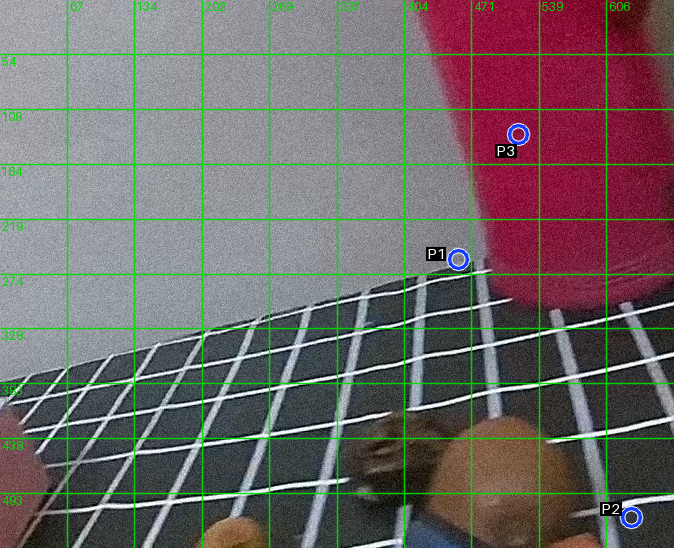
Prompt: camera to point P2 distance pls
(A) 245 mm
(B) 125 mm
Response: (A) 245 mm

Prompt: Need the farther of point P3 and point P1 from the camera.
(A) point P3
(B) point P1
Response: (B) point P1

